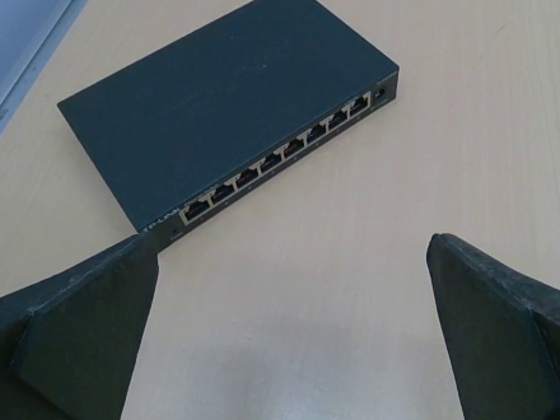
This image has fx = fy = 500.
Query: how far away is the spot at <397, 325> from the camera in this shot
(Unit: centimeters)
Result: 21
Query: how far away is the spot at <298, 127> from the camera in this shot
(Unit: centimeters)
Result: 24
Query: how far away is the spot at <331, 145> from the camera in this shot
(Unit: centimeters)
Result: 27
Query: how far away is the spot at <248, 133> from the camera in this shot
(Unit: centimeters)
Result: 25
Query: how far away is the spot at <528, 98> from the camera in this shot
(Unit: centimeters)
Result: 27
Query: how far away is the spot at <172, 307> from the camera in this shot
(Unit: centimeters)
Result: 23
